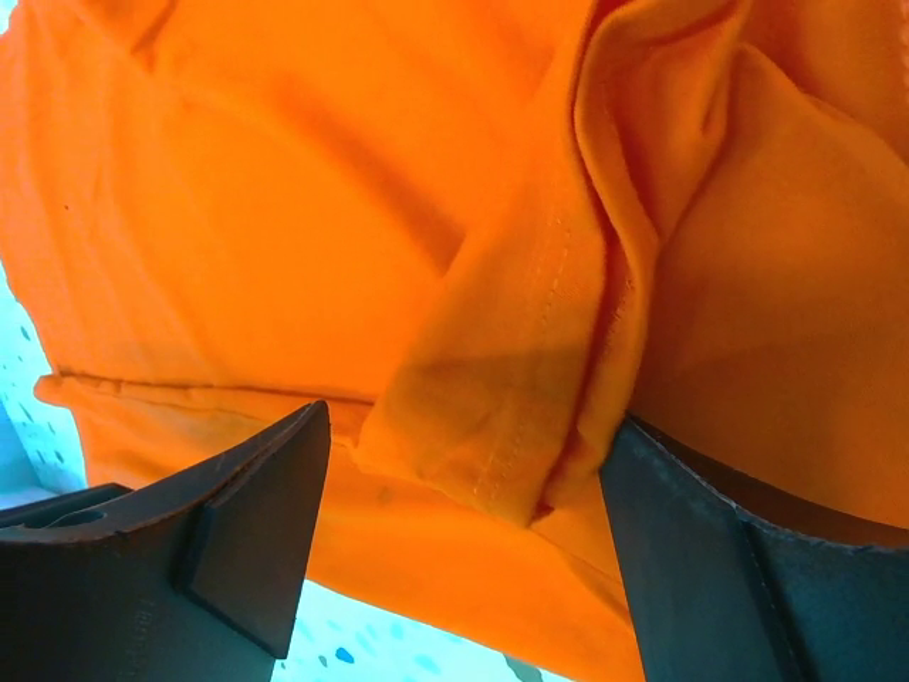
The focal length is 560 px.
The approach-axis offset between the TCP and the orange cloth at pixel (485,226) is 2.9 centimeters.
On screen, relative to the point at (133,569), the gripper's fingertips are higher.
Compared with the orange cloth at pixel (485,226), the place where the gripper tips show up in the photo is lower.
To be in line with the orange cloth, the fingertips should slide 0.6 centimeters to the right.
